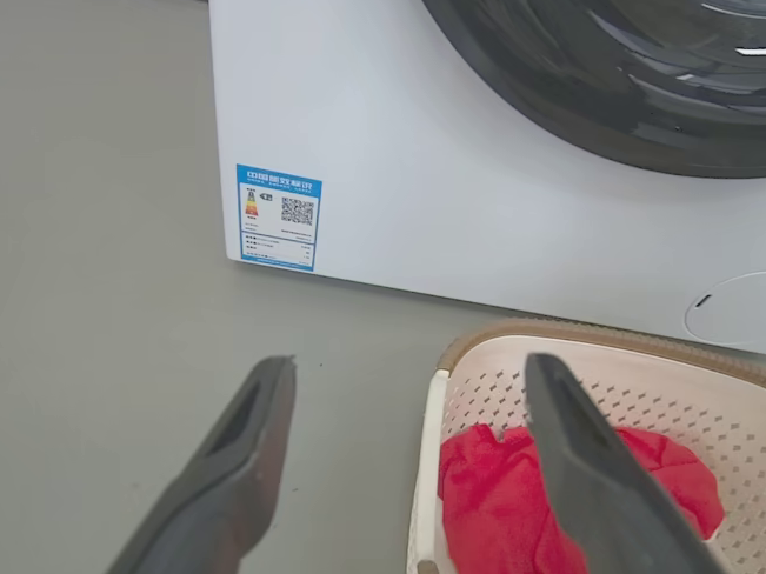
Q1. Grasp planning: width of the blue-bordered label in centimetres? Return JSON.
A1. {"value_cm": 7.6}

Q2. Along the viewing direction, how far away is the blue-bordered label in centimetres? Return JSON.
A2. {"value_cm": 53.1}

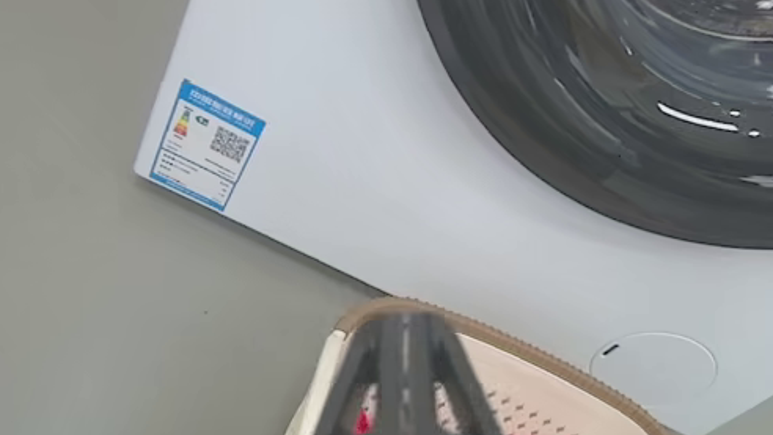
Q3. Along the viewing direction, how far away is the laundry basket in centimetres? Return JSON.
A3. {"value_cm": 61.8}

